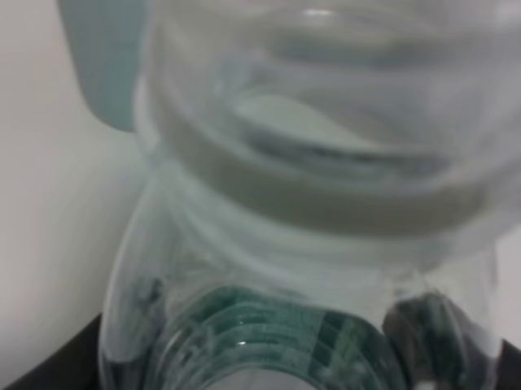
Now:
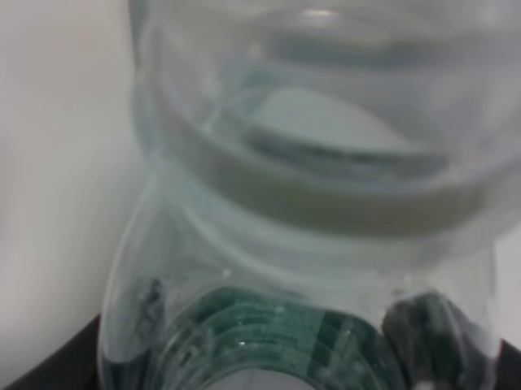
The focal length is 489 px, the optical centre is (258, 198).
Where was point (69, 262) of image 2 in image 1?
[22, 288]
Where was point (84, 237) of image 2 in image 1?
[36, 262]
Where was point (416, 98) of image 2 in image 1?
[357, 97]
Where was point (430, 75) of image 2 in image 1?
[369, 74]
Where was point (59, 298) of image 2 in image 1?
[14, 325]
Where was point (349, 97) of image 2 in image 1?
[293, 101]
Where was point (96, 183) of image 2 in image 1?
[45, 206]
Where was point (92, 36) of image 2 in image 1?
[35, 57]
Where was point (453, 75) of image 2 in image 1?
[391, 71]
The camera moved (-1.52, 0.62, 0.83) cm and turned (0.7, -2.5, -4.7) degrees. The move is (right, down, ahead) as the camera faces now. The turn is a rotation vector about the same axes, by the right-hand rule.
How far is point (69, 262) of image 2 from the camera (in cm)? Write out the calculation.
In image 1: (22, 288)
Lens distortion: small
With the camera's turn undone = (22, 288) rotated by (-0.7, 2.5, 4.7) degrees = (41, 274)
Shift in x = 41 − 69 = -28 px
Pixels from centre = 41 − 258 = -217 px
Depth = (focal length × move right − pixels from centre × move ahead) ÷ shift = (489 × (-1.52) − (-217) × 0.83) ÷ (-28) = (-743.28 − (-180.11)) ÷ (-28) = -563.17 ÷ (-28) = 20.1 cm
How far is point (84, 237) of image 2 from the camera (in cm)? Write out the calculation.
In image 1: (36, 262)
Lens distortion: small
With the camera's turn undone = (36, 262) rotated by (-0.7, 2.5, 4.7) degrees = (56, 250)
Shift in x = 56 − 84 = -28 px
Pixels from centre = 56 − 258 = -202 px
Depth = (focal length × move right − pixels from centre × move ahead) ÷ shift = (489 × (-1.52) − (-202) × 0.83) ÷ (-28) = (-743.28 − (-167.66)) ÷ (-28) = -575.62 ÷ (-28) = 20.6 cm
